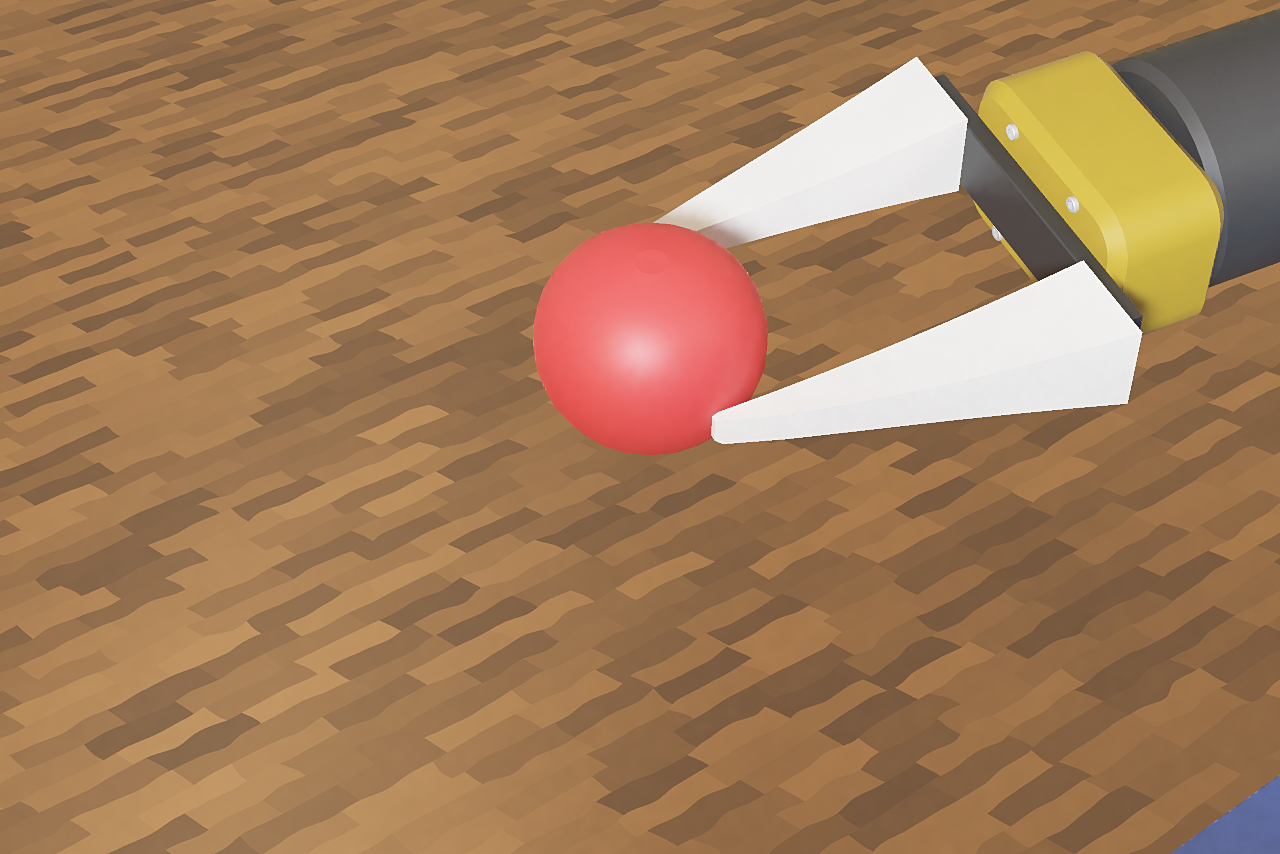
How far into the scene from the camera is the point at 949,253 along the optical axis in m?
2.698

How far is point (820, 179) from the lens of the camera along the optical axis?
32.13 inches

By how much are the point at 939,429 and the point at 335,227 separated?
730 millimetres

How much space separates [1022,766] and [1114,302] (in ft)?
3.968

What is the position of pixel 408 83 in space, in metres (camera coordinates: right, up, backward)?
(-0.265, 0.393, -3.138)

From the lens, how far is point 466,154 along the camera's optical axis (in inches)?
116.13

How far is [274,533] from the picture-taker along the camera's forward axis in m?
2.256

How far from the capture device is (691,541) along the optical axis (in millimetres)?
2228

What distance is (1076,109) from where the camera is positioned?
0.808 m

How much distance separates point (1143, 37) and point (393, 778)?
1630 mm

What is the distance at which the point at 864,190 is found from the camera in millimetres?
827

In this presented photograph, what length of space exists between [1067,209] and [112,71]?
2534 millimetres

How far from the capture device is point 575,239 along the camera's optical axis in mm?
2750

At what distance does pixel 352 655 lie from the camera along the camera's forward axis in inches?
82.37

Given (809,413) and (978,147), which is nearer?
(809,413)

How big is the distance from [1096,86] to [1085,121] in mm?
16

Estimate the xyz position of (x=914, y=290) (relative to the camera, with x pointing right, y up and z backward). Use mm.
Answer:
(263, 131, -2627)

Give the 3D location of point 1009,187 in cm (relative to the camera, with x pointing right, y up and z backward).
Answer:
(11.0, 7.1, -81.4)

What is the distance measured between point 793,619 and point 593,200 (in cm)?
82.6

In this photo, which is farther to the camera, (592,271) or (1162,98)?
(1162,98)
